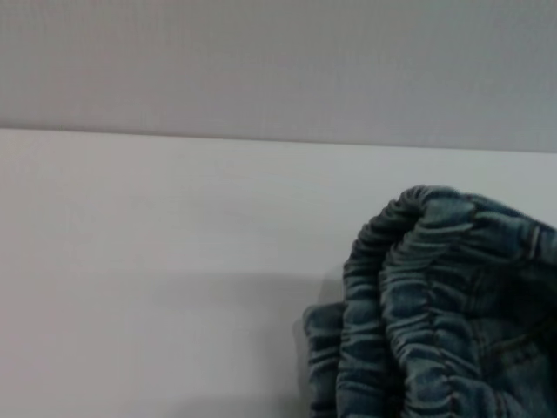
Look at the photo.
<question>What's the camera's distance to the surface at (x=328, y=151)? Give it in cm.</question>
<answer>The depth of the surface at (x=328, y=151) is 35.3 centimeters.</answer>
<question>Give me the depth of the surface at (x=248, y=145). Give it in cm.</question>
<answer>From where the picture was taken, the surface at (x=248, y=145) is about 35.0 centimeters away.</answer>
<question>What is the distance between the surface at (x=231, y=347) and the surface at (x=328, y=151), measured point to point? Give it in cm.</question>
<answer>The surface at (x=231, y=347) and the surface at (x=328, y=151) sit about 15.7 centimeters from each other.</answer>
